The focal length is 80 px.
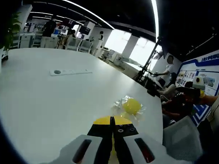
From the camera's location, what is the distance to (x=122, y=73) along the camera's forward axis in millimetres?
862

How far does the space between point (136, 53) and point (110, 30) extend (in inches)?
113.30

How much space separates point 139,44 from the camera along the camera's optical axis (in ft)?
14.20

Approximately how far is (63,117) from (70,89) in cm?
14.0

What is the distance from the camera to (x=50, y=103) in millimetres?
179

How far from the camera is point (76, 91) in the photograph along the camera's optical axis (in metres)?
0.29

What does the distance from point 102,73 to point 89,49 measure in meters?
2.96

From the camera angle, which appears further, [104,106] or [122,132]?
[104,106]

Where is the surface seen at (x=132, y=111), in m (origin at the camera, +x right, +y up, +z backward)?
(0.097, -0.129, -0.298)

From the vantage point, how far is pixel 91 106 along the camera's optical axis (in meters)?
0.26

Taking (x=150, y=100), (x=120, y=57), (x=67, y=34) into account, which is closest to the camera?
(x=150, y=100)

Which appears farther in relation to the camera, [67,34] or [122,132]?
[67,34]

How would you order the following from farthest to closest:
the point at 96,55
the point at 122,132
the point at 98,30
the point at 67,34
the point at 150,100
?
the point at 98,30
the point at 96,55
the point at 67,34
the point at 150,100
the point at 122,132

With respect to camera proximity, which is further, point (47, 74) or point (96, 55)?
point (96, 55)

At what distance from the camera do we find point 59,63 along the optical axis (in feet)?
1.39

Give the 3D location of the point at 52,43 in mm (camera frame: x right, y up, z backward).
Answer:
(-2079, 1365, -1906)

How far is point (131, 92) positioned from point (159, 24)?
2728 millimetres

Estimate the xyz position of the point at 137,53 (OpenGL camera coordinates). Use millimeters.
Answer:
(1802, 1882, -4460)

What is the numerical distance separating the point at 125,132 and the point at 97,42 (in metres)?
3.71

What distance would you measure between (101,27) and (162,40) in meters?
6.71

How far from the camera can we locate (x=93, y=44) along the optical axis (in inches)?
127.85

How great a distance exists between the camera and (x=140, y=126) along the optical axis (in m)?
0.25

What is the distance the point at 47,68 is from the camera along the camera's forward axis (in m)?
0.31
